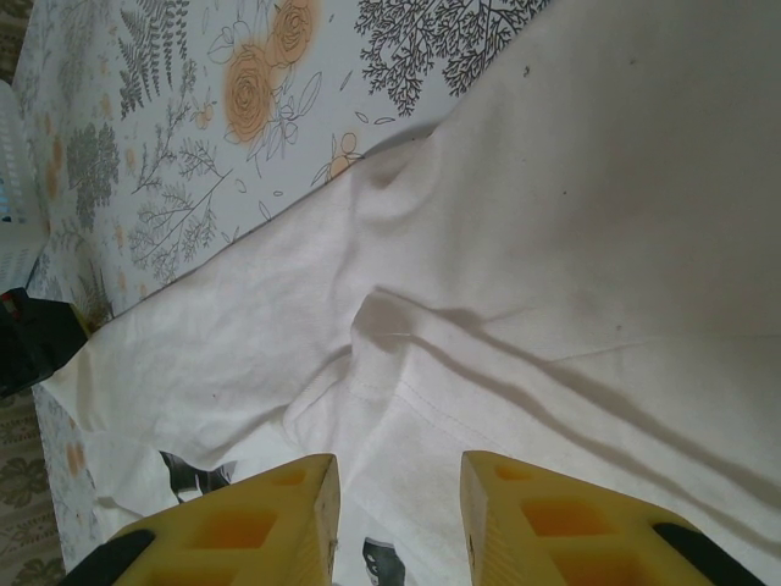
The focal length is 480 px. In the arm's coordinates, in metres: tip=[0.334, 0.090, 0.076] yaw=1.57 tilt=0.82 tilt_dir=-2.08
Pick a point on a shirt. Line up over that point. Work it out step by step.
Shirt: pixel (586, 220)
Going straight down, the gripper lands at: (545, 400)
Error right in the picture ≈ 0.011 m
Error up in the picture ≈ 0.051 m
Picture right, in the arm's axes = (cos(yaw), sin(yaw)) = (cos(1.57), sin(1.57)) = (0.001, 1.000)
Picture up, in the arm's axes = (-sin(yaw), cos(yaw)) = (-1.000, 0.001)
Move = error right × picture right + error up × picture up = 0.011 × (0.001, 1.000) + 0.051 × (-1.000, 0.001) = (-0.051, 0.011) m
New position = tip + move = (0.334, 0.090) + (-0.051, 0.011) = (0.283, 0.101) m
Distance to move = √((-0.051)² + 0.011²) = 0.052 m
Lined up before moving (within 0.02 m)? 0.052 ≥ 0.02, so no
